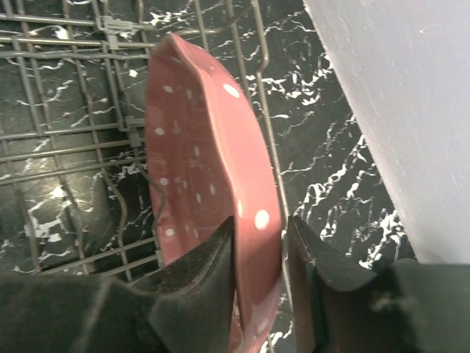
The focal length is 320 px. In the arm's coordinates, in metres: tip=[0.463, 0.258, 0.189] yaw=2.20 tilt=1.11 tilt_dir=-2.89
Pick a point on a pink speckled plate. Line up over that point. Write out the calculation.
Pink speckled plate: at (203, 193)
Spot straight below the gripper: (144, 217)
Gap right in the image ≈ 0.015 m
Gap up in the image ≈ 0.016 m
Image right, in the arm's axes = (cos(yaw), sin(yaw)) = (cos(2.20), sin(2.20)) = (-0.589, 0.808)
Image up, in the arm's axes = (-sin(yaw), cos(yaw)) = (-0.808, -0.589)
Move = gap right × image right + gap up × image up = 0.015 × (-0.589, 0.808) + 0.016 × (-0.808, -0.589) = (-0.022, 0.003) m
Goal = tip + move = (0.463, 0.258) + (-0.022, 0.003) = (0.441, 0.261) m
Distance to move = √((-0.022)² + 0.003²) = 0.022 m
Lined up before moving (within 0.02 m)? 0.022 ≥ 0.02, so no
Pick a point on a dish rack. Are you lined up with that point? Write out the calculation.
Dish rack: at (55, 215)
Spot straight below the gripper: (144, 217)
Gap right in the image ≈ -0.065 m
Gap up in the image ≈ 0.002 m
Image right, in the arm's axes = (cos(yaw), sin(yaw)) = (cos(2.20), sin(2.20)) = (-0.589, 0.808)
Image up, in the arm's axes = (-sin(yaw), cos(yaw)) = (-0.808, -0.589)
Move = gap right × image right + gap up × image up = -0.065 × (-0.589, 0.808) + 0.002 × (-0.808, -0.589) = (0.037, -0.054) m
Goal = tip + move = (0.463, 0.258) + (0.037, -0.054) = (0.500, 0.204) m
Distance to move = √(0.037² + (-0.054)²) = 0.065 m
Lined up (within 0.02 m)? 0.065 ≥ 0.02, so no
